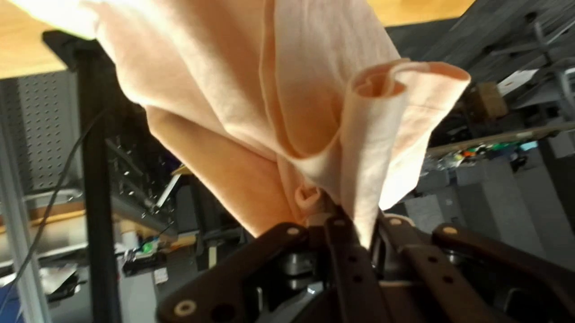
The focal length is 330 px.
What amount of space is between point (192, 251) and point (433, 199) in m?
3.42

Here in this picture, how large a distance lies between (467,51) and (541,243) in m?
2.93

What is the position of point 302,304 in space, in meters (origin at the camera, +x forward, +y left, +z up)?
(0.124, -0.005, -0.053)

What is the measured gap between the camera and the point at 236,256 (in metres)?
0.10

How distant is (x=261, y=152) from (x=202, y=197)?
9.544ft

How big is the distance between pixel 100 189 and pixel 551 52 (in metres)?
3.72

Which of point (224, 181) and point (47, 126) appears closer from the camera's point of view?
point (224, 181)

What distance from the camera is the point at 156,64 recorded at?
187 mm

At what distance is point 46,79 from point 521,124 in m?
4.34

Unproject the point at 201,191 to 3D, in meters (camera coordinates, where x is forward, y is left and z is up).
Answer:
(2.979, 0.787, -0.254)

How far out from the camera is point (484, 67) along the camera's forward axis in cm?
299.9

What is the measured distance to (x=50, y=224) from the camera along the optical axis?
3.216ft

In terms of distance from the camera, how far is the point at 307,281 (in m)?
0.12

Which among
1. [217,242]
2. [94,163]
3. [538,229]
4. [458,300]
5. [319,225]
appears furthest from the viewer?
[538,229]

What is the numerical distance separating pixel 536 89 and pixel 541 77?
0.13 m

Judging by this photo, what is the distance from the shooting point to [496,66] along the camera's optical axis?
303.2cm

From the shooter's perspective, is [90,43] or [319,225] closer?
[319,225]

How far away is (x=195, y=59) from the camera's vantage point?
16.5 cm

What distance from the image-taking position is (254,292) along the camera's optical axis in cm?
9.9

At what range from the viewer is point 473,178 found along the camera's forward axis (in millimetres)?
4535

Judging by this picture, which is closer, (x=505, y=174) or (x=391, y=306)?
(x=391, y=306)

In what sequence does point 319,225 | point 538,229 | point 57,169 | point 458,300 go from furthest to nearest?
point 538,229
point 57,169
point 319,225
point 458,300

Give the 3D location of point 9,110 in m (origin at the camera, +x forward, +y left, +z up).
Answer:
(1.004, 0.851, 0.163)
